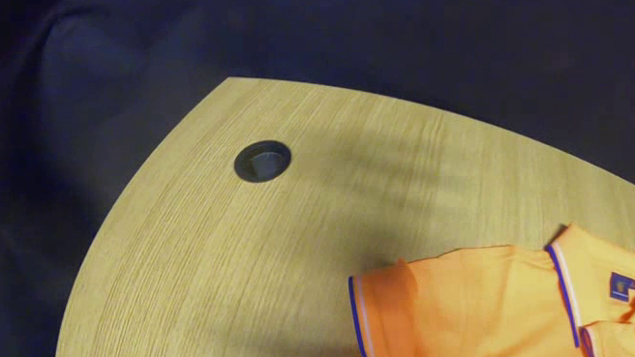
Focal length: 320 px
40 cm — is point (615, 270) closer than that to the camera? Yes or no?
yes

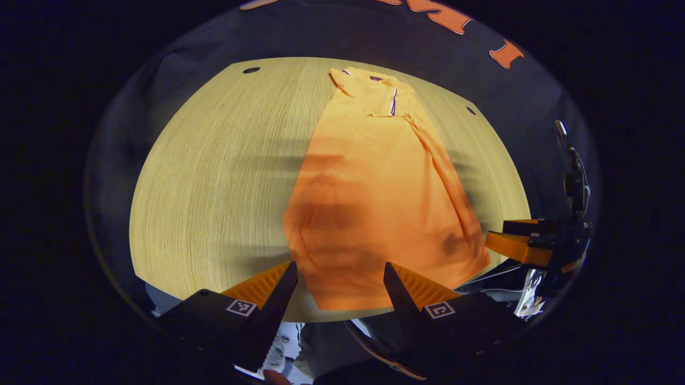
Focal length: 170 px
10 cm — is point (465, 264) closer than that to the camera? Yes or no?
no

